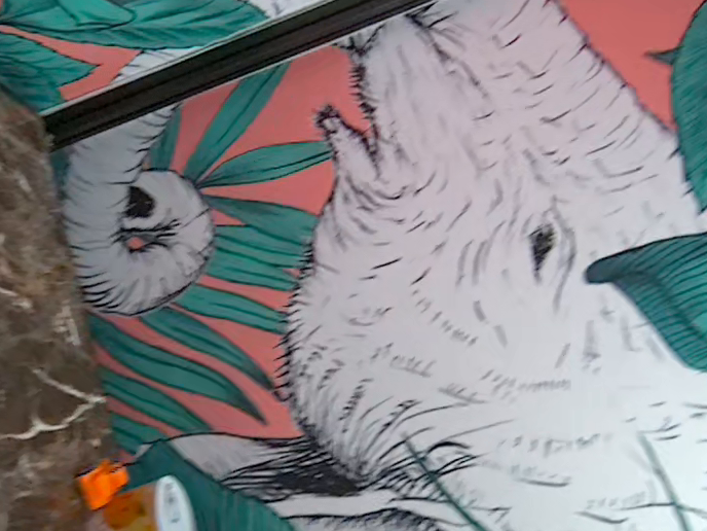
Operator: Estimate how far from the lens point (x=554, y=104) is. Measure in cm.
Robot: ~77.5 cm
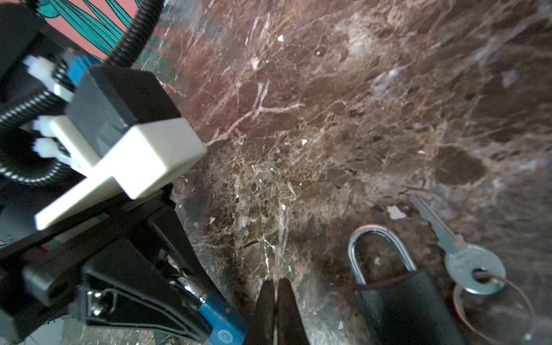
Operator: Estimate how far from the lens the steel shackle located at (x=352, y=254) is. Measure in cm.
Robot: ~9.6 cm
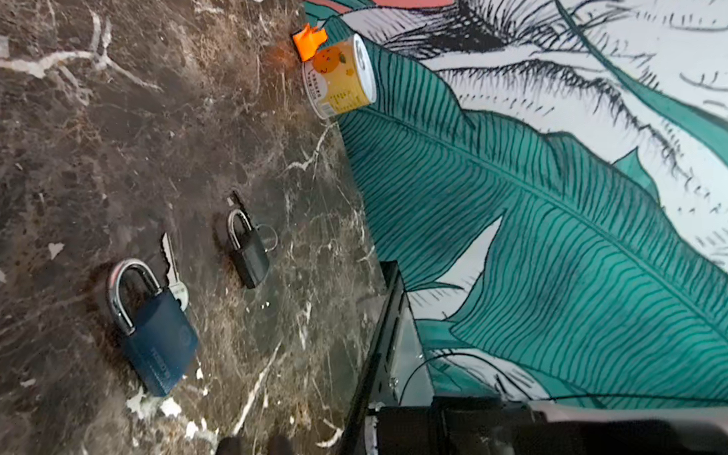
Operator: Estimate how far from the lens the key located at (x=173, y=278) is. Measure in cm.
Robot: ~23.6 cm
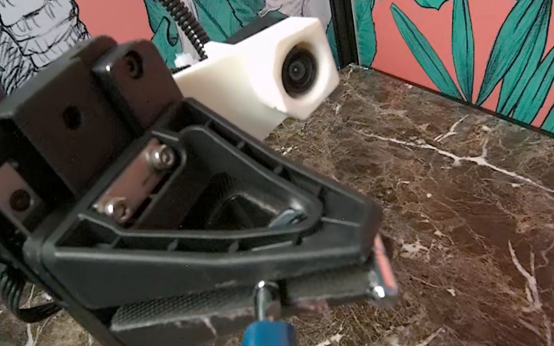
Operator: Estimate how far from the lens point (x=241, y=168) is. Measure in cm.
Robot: ~12.5 cm
